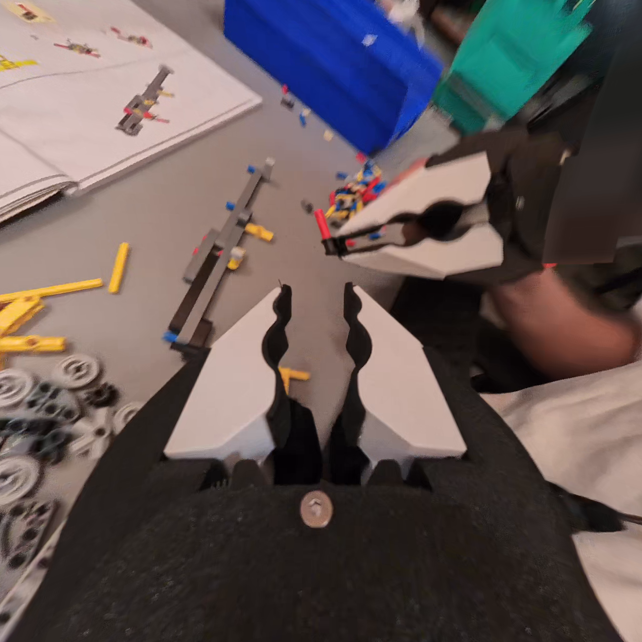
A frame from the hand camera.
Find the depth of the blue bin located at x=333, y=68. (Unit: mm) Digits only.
348
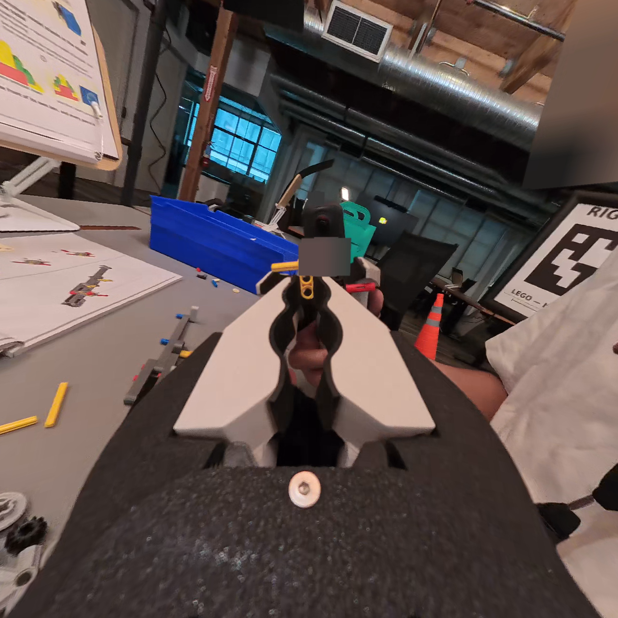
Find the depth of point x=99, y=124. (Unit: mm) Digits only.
437
